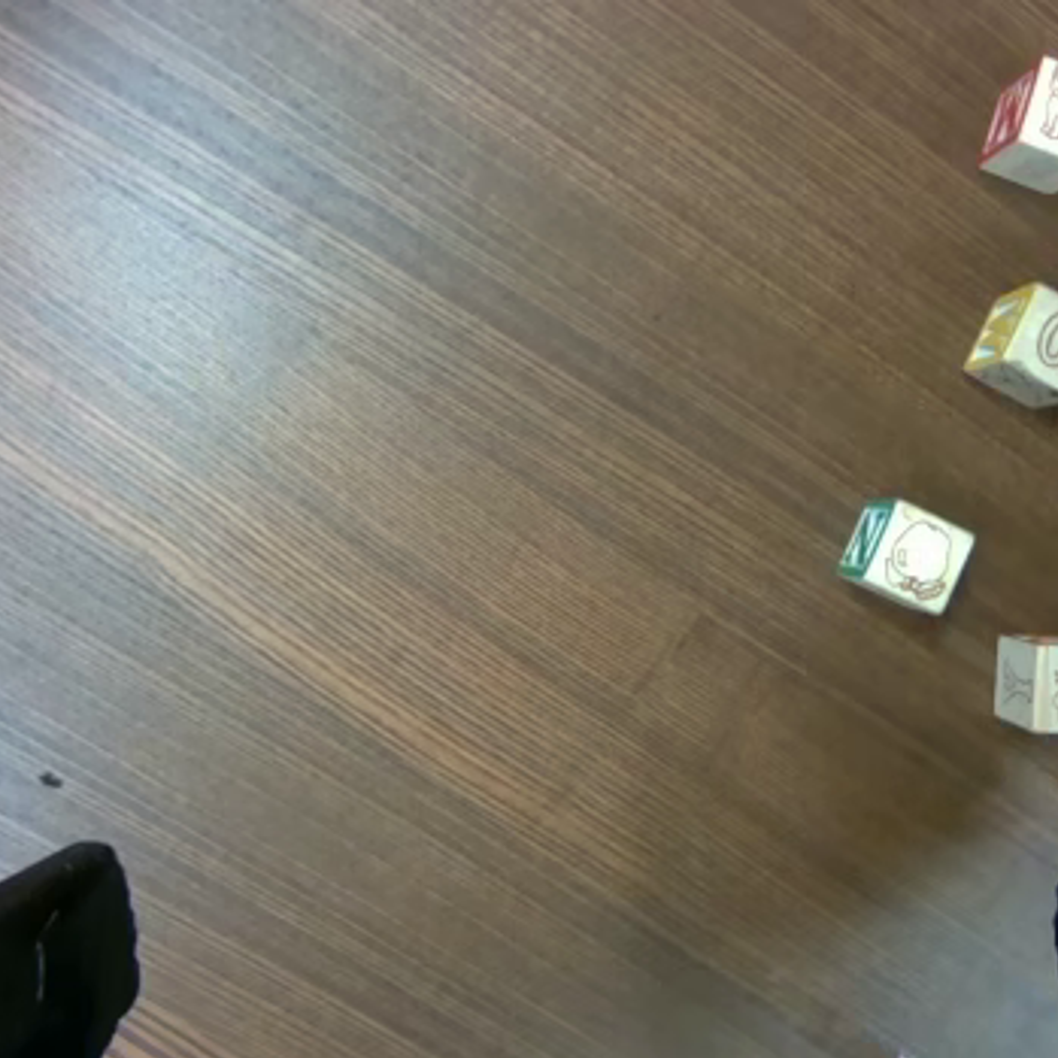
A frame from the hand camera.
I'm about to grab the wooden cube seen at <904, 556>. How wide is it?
3.7 centimetres
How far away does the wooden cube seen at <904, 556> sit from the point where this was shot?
32.8 centimetres
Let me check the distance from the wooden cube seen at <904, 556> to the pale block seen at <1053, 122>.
15.5 centimetres
